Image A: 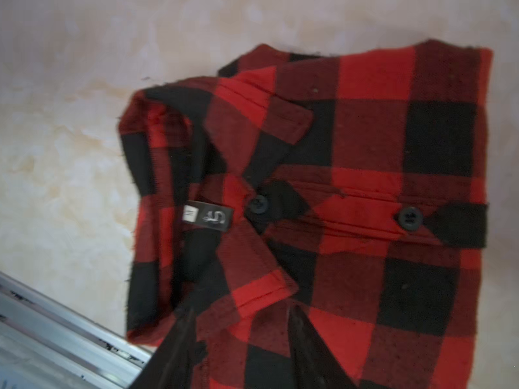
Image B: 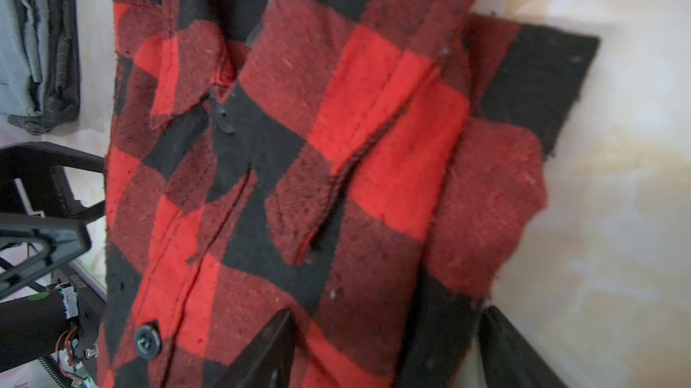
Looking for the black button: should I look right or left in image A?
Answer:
right
